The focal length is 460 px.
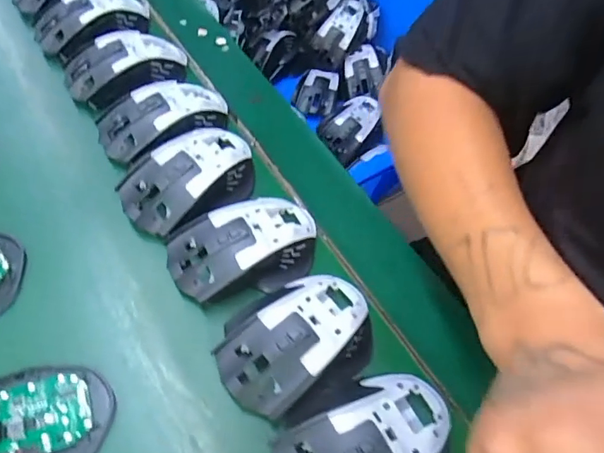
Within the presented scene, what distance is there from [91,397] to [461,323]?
25.8 centimetres

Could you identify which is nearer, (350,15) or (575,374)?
(575,374)

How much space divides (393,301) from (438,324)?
34 mm

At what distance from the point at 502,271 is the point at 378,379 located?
10.3cm

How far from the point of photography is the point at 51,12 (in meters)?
0.44

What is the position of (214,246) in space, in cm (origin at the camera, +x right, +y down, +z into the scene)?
(-6.2, 1.4, 31.6)

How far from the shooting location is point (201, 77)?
1.505ft

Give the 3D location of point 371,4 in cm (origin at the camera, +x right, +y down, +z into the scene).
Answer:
(10.7, -35.9, 79.1)

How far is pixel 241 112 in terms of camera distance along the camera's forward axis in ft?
1.42

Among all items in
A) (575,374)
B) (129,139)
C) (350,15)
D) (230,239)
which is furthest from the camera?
(350,15)

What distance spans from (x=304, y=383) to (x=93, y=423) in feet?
0.44

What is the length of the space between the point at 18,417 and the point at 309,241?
229 mm

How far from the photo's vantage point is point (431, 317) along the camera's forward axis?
1.128 feet

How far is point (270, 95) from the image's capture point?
437mm

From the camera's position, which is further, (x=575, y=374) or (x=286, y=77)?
(x=286, y=77)

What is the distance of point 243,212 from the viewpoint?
0.33 metres

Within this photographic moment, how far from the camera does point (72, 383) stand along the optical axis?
277 millimetres

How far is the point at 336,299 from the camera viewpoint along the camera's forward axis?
13.09 inches

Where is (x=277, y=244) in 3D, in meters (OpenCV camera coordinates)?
(-0.019, 0.013, 0.328)

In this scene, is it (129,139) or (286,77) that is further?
(286,77)

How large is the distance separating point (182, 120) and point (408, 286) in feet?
0.73

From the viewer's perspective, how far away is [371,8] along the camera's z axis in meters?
0.78

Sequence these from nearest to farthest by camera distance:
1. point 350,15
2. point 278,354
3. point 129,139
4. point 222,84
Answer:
1. point 278,354
2. point 129,139
3. point 222,84
4. point 350,15
